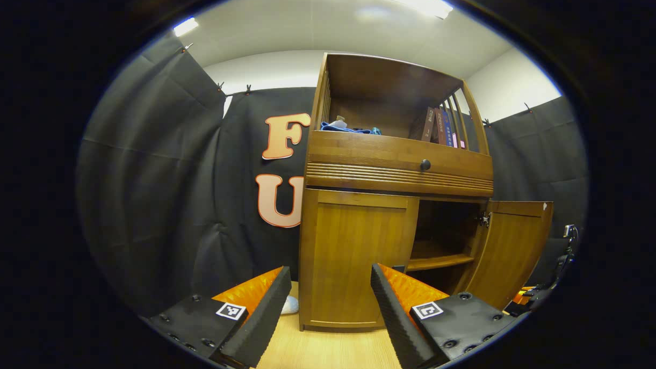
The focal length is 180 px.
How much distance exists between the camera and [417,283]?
0.10 metres

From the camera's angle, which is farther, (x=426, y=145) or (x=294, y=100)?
(x=294, y=100)

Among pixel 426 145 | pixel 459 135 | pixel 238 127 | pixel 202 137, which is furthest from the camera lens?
pixel 238 127

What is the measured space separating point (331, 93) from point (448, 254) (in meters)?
0.94

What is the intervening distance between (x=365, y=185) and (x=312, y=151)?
0.15 m

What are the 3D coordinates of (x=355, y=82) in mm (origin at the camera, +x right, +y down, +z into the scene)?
(123, -527, 645)

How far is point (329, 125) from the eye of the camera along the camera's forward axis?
20.35 inches

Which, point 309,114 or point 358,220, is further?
point 309,114

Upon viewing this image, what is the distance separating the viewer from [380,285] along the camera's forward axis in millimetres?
109

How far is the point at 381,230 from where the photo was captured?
0.38m

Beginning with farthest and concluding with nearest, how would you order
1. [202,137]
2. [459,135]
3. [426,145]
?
[202,137] > [459,135] > [426,145]

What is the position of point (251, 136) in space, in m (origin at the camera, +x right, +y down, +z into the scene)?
(-0.476, -0.342, 0.952)

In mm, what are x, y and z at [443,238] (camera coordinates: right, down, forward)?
(487, 256, 571)

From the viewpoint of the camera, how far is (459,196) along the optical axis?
0.35 metres

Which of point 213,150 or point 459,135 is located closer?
point 459,135

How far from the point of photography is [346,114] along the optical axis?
792 mm

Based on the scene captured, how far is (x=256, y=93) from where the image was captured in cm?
99.9

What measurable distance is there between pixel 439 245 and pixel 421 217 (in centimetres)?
20.7

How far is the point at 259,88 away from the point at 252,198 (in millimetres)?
922

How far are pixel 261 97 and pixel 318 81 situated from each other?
760mm

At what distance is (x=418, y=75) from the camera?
1.653 feet

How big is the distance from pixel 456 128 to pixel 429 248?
56.6 centimetres

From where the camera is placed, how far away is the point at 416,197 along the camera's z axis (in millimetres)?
370
